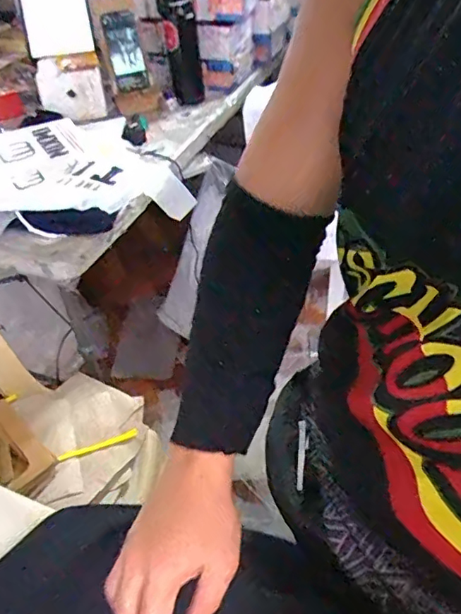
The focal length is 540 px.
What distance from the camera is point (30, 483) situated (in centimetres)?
88.0

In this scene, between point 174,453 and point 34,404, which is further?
point 34,404

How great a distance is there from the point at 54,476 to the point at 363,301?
73.6 cm

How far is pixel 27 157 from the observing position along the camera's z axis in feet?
3.322

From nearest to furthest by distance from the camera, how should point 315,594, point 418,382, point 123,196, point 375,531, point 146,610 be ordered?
point 418,382, point 146,610, point 375,531, point 315,594, point 123,196

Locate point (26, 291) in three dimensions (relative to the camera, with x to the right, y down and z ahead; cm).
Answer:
(-53.7, -4.2, 141.1)

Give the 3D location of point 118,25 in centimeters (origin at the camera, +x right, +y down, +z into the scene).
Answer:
(-26.6, -67.1, 129.3)

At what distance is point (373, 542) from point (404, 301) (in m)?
0.239

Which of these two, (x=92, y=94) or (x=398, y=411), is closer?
(x=398, y=411)

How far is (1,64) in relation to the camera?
151.4 centimetres

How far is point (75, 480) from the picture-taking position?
899 millimetres

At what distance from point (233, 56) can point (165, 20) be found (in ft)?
0.629

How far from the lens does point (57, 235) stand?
959mm

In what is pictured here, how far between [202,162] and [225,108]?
0.177 m

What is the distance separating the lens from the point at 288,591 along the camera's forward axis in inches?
19.69

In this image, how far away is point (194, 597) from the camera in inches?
15.76

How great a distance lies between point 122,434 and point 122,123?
2.257ft

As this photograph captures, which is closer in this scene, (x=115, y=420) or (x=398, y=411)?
(x=398, y=411)

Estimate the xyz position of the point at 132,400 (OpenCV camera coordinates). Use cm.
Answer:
(-19.5, 18.5, 105.8)

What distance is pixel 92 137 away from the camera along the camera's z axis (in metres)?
1.121

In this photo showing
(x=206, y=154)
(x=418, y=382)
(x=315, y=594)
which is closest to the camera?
(x=418, y=382)

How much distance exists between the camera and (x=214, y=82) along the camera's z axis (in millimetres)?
1400

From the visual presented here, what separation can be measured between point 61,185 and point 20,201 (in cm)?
8.3
